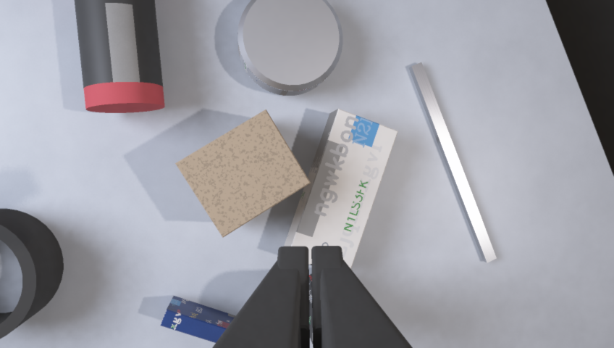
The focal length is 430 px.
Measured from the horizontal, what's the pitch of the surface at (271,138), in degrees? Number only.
0

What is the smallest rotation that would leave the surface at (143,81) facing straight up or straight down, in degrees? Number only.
41

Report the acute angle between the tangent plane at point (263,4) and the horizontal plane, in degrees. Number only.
0

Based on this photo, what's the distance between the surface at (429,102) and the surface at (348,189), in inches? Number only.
4.6

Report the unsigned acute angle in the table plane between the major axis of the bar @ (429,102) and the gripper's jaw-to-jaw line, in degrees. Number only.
68

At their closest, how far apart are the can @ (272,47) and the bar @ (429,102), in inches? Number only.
2.7

